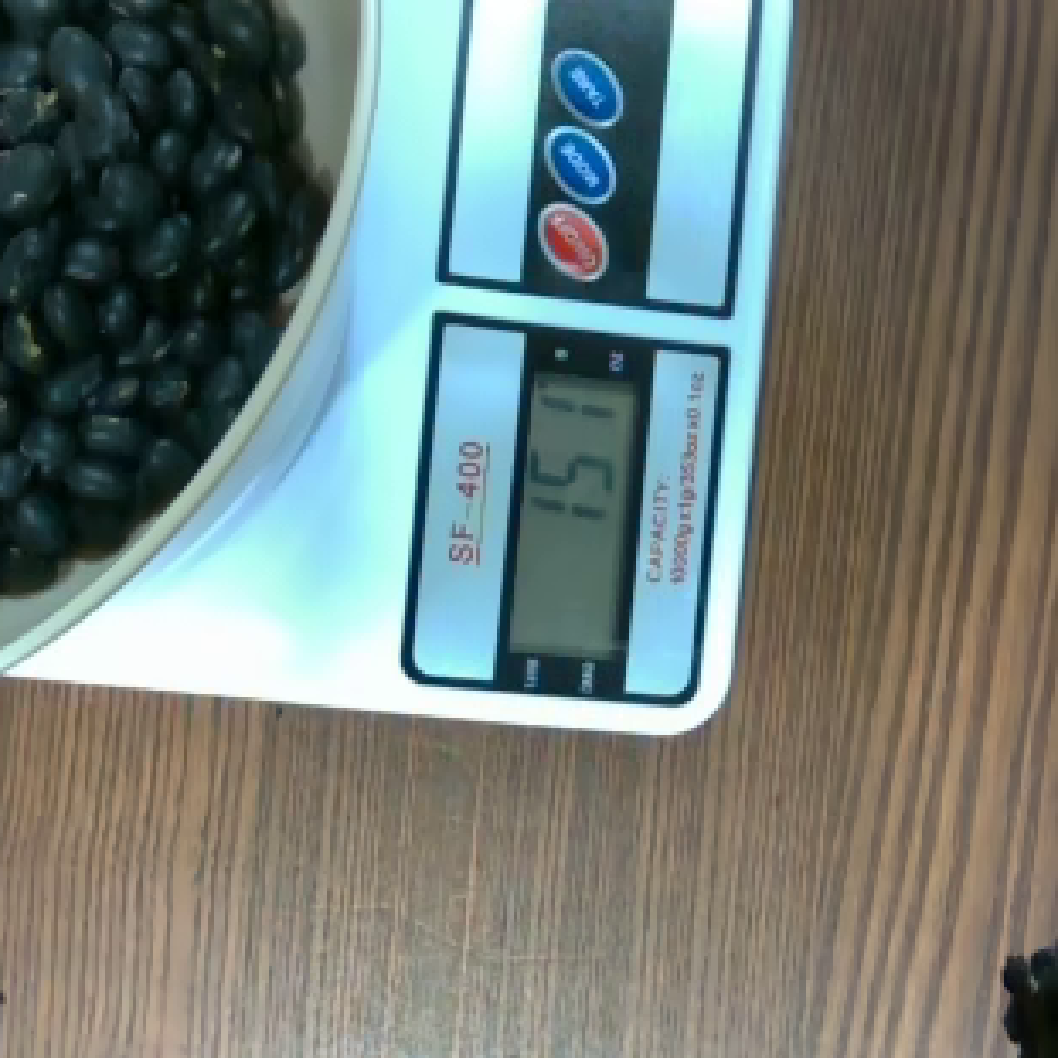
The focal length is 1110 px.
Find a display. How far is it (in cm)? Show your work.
Pixel: (583, 409)
Endpoints: (565, 654), (585, 379)
Size in the image = sqrt((585 - 565)^2 + (654 - 379)^2) = 276 px
Physical size ≈ 5.1 cm
Distance from the camera = focal length * physical size / size in the image = 1110 * 5.1 / 276 = 20.5 cm
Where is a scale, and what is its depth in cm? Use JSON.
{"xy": [477, 566], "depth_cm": 20.2}
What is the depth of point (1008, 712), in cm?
21.9
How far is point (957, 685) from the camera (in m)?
0.220
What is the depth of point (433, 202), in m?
0.199
